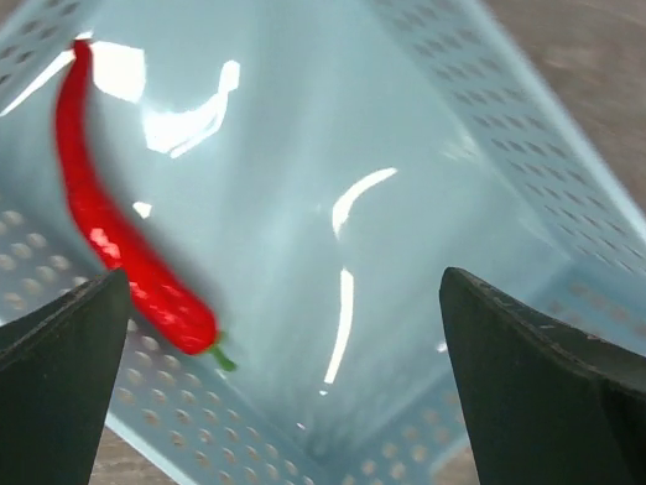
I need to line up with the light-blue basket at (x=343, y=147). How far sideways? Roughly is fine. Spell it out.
Right: three centimetres.
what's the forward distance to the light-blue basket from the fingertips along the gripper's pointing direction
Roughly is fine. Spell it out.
Twelve centimetres.
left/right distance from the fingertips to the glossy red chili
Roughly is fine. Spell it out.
Left: six centimetres.
